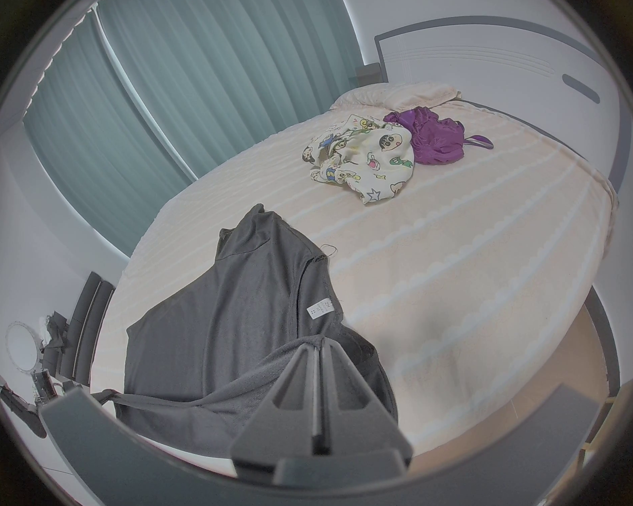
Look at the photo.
Let me know the depth of pixel (165,287). I need it in cm.
Answer: About 38.2 cm.
what is distance of pixel (438,341) to the camera
I need it in cm.
Answer: About 15.0 cm.
How much distance separates the camera from pixel (310,355)? I need it in cm.
Answer: About 7.8 cm.
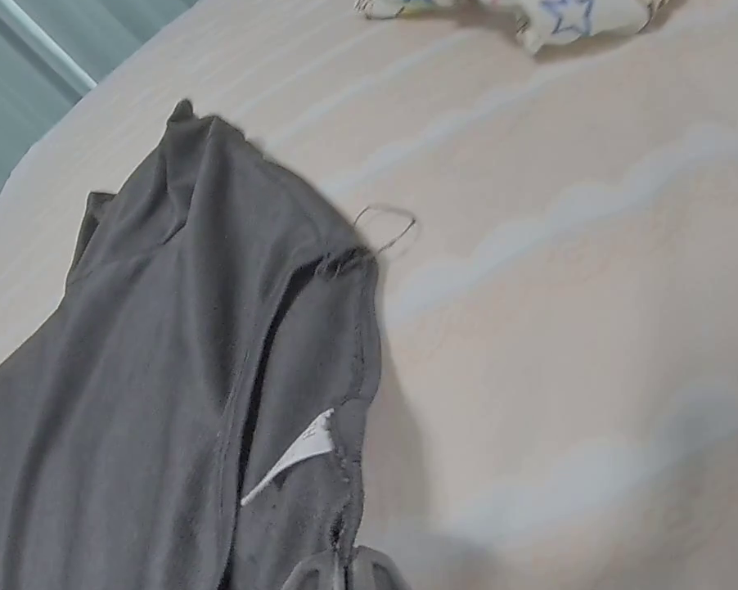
Let me know the depth of pixel (654,380). I need it in cm.
Answer: About 9.6 cm.
what is distance of pixel (550,168) to the camera
I need it in cm.
Answer: About 14.8 cm.
How much distance separates the camera from pixel (315,299)? I need it in cm.
Answer: About 15.3 cm.
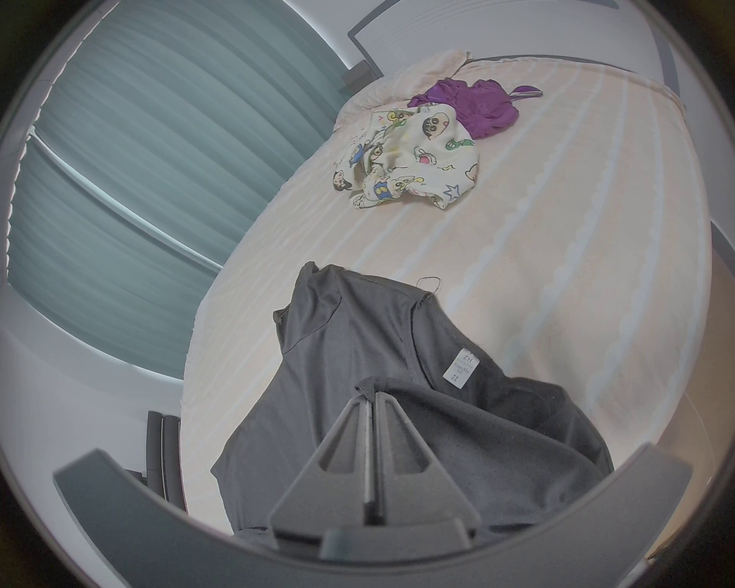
Let me know the depth of pixel (224,214). I need it in cm.
Answer: About 117.2 cm.
what is distance of pixel (222,317) to the camera
I need it in cm.
Answer: About 64.0 cm.
How much distance separates the camera from pixel (387,279)? I need it in cm.
Answer: About 24.9 cm.
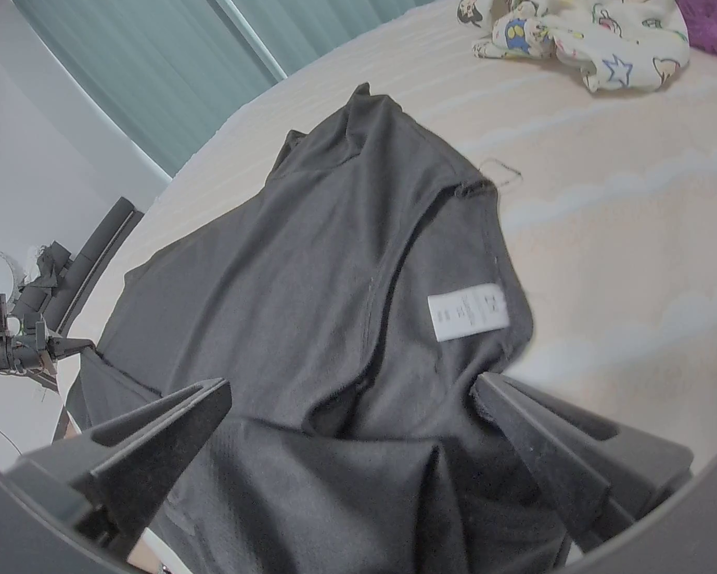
Let me know the depth of pixel (533,161). I need it in cm.
Answer: About 13.6 cm.
what is distance of pixel (297,31) to the camera
I need it in cm.
Answer: About 102.7 cm.
How much distance separates the camera from pixel (230,314)? I need it in cm.
Answer: About 19.6 cm.
